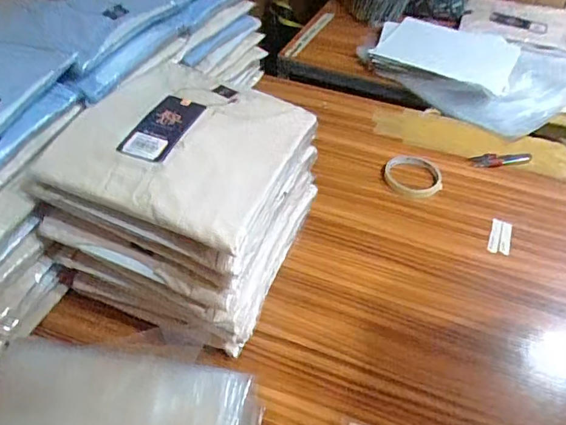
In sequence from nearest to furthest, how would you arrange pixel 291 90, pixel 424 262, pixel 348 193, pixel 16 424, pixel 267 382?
pixel 16 424, pixel 267 382, pixel 424 262, pixel 348 193, pixel 291 90

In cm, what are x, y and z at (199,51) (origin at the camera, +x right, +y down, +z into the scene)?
(-12.3, -23.7, 69.0)

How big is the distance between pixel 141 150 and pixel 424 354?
37.6 centimetres

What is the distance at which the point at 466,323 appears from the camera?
556mm

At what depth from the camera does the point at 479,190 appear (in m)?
0.72

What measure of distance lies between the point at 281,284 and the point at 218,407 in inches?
6.74

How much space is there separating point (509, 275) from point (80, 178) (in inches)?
20.51

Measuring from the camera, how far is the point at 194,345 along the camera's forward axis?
1.658 feet

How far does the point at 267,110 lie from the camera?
0.56m

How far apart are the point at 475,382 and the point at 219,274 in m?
0.30

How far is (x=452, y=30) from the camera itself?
1032mm

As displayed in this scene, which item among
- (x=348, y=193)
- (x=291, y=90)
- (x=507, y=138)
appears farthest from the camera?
(x=291, y=90)

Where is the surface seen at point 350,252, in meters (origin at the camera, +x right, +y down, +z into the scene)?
(0.090, 0.054, 0.624)

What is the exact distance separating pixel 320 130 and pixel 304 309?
343 millimetres

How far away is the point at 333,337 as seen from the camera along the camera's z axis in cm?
53.6

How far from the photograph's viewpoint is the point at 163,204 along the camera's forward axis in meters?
0.42

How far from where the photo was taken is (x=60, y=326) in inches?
21.00

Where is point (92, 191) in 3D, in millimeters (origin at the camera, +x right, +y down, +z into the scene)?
(-171, -19, 420)

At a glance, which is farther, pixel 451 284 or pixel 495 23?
pixel 495 23

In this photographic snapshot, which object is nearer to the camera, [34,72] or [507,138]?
[34,72]

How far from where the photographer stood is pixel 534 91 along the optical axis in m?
0.88

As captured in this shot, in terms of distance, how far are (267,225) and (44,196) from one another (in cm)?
21.8

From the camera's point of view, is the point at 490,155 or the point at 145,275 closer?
the point at 145,275
